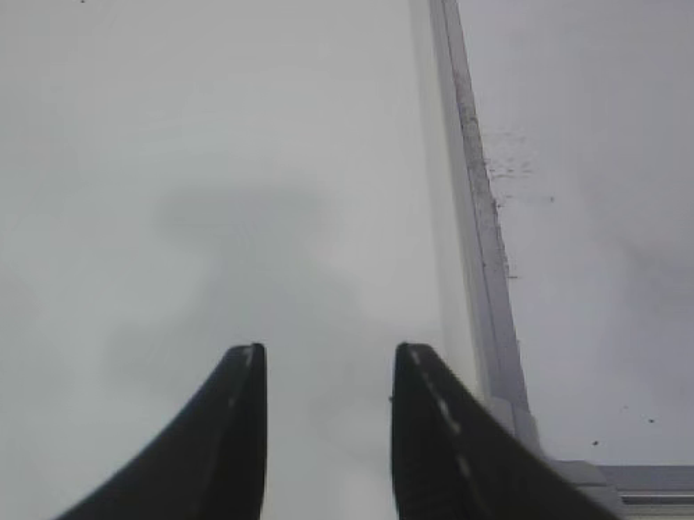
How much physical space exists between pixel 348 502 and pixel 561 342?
127 mm

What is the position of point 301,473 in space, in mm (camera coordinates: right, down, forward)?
(-20, 94, 309)

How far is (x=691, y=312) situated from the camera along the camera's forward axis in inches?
13.73

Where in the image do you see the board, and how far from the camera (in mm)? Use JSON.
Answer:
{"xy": [623, 181], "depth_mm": 399}

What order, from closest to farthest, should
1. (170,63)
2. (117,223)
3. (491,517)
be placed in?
(491,517), (117,223), (170,63)

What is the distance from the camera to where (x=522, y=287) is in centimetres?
35.9

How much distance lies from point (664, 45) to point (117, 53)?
385mm

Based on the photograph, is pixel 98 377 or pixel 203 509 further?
pixel 98 377

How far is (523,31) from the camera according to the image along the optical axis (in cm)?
48.5

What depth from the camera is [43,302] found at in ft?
1.198

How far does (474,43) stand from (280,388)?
0.286m

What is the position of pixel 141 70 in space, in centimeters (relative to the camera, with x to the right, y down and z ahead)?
(-14.8, -13.6, 48.0)

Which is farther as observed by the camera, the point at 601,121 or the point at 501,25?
the point at 501,25

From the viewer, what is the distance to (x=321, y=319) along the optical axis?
1.163 feet

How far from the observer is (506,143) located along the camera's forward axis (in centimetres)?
42.0

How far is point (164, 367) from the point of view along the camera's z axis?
34.1 cm

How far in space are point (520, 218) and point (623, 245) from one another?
0.176 ft

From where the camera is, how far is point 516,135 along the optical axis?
0.424m
